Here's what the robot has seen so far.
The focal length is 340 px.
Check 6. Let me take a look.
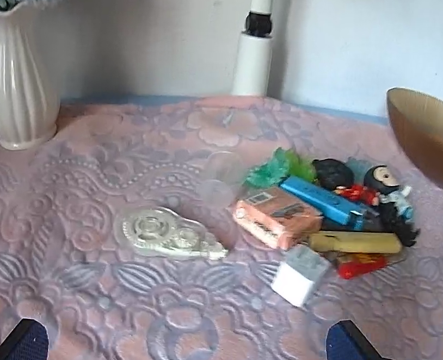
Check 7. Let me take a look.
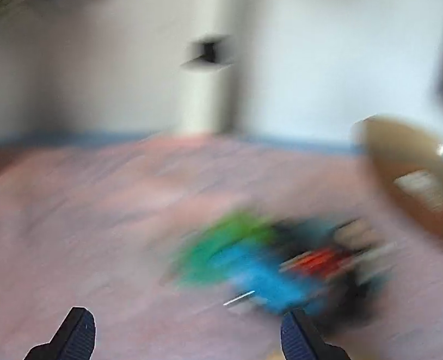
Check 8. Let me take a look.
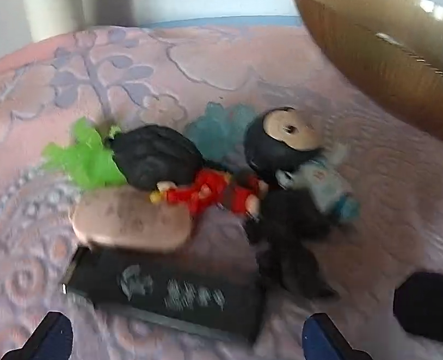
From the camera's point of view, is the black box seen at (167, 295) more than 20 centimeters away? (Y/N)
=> N
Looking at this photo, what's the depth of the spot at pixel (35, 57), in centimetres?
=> I'd say 22.3 centimeters.
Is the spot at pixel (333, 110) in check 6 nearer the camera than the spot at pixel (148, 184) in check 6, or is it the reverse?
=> The spot at pixel (148, 184) in check 6 is closest.
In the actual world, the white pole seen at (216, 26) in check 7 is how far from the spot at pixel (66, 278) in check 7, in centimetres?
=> Just about 28.0 centimeters.
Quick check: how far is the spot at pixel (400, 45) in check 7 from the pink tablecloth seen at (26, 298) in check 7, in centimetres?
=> I'd say 58.0 centimeters.
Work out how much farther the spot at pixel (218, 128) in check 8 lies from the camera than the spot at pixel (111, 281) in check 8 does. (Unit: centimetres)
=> 4.6 centimeters, approximately.
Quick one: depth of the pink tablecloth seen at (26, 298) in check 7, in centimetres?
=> It's about 19.8 centimeters away.
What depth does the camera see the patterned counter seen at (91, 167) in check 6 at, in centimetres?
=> The depth is 30.8 centimeters.
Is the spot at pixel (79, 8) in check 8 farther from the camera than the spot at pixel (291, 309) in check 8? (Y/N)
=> Y
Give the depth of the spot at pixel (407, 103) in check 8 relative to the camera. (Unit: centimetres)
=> Roughly 18.4 centimeters.
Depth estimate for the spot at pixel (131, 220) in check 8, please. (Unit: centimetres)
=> The spot at pixel (131, 220) in check 8 sits about 14.0 centimeters away.
